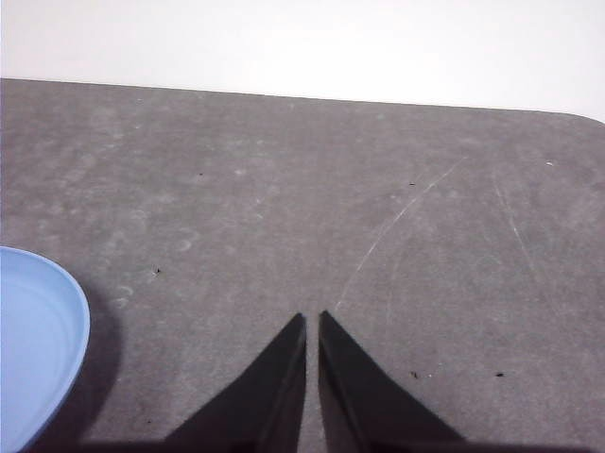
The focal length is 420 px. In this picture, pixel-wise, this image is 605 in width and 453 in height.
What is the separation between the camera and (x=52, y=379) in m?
0.229

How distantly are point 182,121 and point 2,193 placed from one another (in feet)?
0.797

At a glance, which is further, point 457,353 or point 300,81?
point 300,81

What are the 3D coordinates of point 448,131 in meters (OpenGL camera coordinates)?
(0.200, 0.135, -0.616)

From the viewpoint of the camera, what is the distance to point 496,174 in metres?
0.506

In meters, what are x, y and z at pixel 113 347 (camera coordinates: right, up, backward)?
(-0.117, -0.073, -0.256)

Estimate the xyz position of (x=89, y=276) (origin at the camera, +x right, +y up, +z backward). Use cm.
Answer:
(-15.7, -3.7, -30.6)

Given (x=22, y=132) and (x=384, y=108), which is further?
(x=384, y=108)

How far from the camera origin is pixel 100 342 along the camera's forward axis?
259mm

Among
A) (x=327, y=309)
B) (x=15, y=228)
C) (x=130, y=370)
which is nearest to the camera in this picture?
(x=130, y=370)

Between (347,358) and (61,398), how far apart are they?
16.8 centimetres

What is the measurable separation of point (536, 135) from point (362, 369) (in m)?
0.651

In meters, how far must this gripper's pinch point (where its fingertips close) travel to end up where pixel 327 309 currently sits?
0.175

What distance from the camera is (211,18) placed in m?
0.623

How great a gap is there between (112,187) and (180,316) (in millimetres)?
196

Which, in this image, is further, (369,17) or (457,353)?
(369,17)

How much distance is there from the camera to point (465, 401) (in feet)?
0.796

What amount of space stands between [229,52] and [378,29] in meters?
0.226

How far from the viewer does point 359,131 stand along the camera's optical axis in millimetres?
590

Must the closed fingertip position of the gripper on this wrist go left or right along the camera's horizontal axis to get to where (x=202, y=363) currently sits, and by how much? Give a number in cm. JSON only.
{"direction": "left", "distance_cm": 6.4}

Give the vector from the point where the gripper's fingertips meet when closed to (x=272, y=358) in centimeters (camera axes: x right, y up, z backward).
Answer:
(-0.9, 0.0, 2.9)

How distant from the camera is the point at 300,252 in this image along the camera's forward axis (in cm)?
34.8

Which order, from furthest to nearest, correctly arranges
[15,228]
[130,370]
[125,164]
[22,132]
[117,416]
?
[22,132]
[125,164]
[15,228]
[130,370]
[117,416]

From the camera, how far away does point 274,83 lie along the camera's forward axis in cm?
67.7

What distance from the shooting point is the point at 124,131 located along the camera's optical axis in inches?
20.79

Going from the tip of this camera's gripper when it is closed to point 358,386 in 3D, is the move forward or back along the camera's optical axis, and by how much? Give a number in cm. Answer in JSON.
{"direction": "back", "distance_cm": 4.2}

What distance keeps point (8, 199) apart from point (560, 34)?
73.8cm
